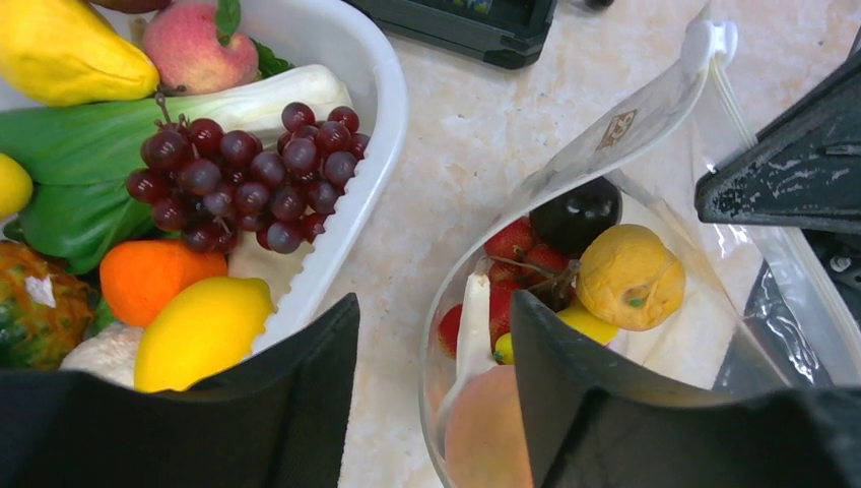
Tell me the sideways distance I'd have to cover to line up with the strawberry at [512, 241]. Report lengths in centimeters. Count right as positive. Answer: +5.2
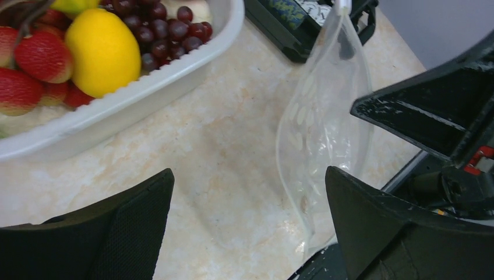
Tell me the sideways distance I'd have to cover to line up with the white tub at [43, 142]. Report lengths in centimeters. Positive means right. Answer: -16.7
